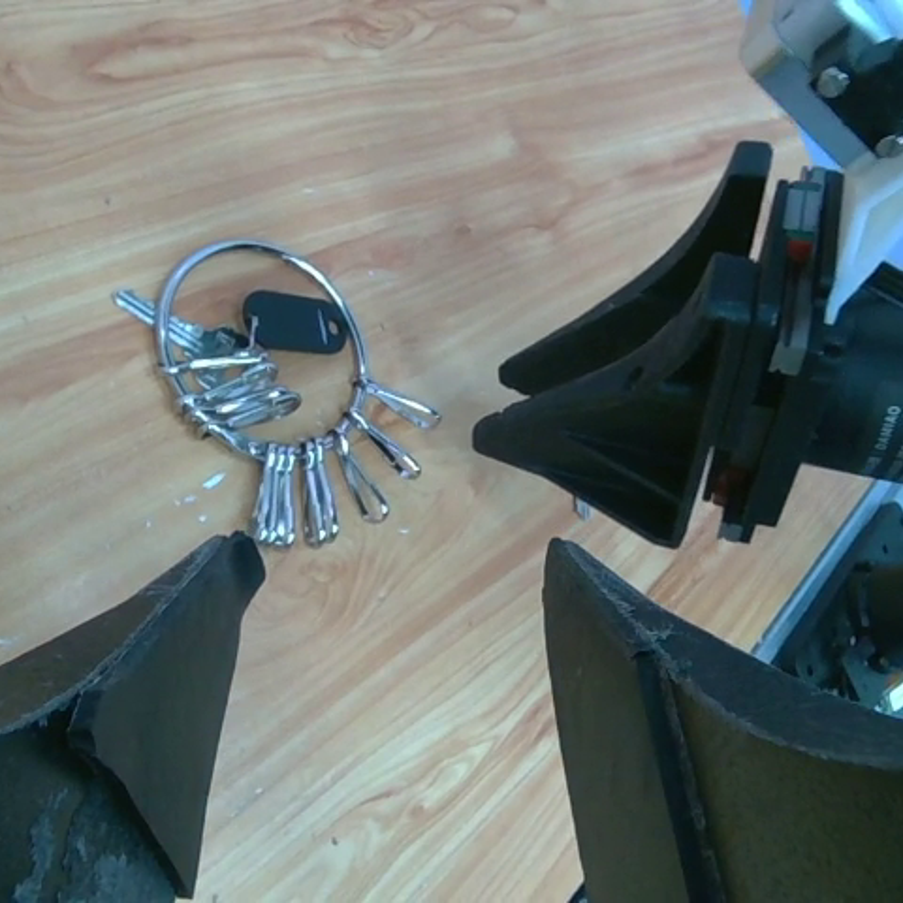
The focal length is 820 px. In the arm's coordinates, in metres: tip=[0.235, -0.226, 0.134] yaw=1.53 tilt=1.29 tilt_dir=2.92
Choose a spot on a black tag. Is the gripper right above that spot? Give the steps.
Black tag: pixel (292, 324)
Where the gripper would land: (160, 631)
Offset right in the image ≈ 0.032 m
Offset up in the image ≈ 0.112 m
Image right, in the arm's axes = (cos(yaw), sin(yaw)) = (cos(1.53), sin(1.53)) = (0.041, 0.999)
Image up, in the arm's axes = (-sin(yaw), cos(yaw)) = (-0.999, 0.041)
Move = offset right · image right + offset up · image up = 0.032 · (0.041, 0.999) + 0.112 · (-0.999, 0.041) = (-0.111, 0.037) m
New position = tip + move = (0.235, -0.226) + (-0.111, 0.037) = (0.124, -0.189) m
Distance to move = √((-0.111)² + 0.037²) = 0.117 m
Lined up (within 0.02 m)? 0.117 ≥ 0.02, so no
